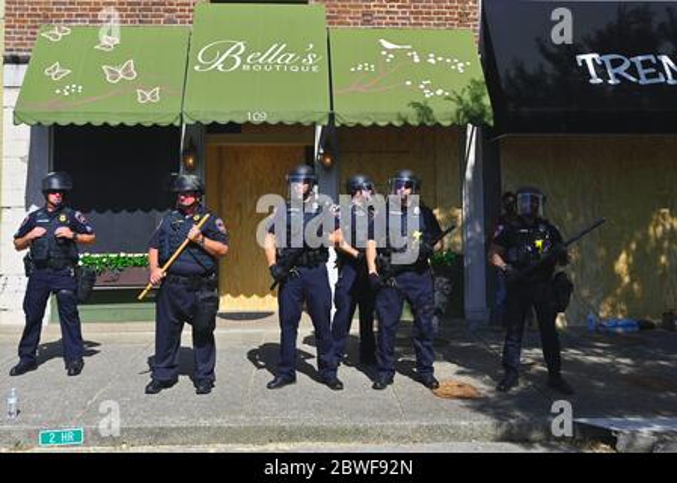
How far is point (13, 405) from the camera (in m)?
5.059
